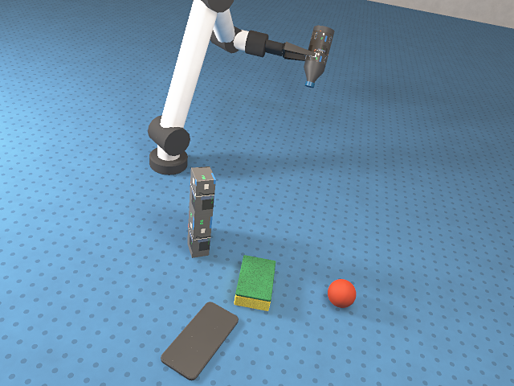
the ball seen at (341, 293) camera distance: 0.822 m
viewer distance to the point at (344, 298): 0.821 m
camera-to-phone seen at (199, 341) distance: 0.743 m
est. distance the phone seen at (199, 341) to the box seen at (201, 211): 0.245 m
